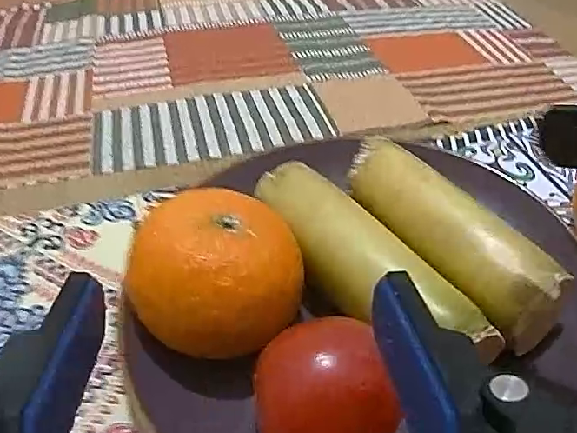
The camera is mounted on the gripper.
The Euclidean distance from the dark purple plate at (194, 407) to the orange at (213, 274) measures forty-nine millimetres.
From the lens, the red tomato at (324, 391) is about one hundred thirty-four millimetres away.
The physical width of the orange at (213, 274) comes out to sixty millimetres.
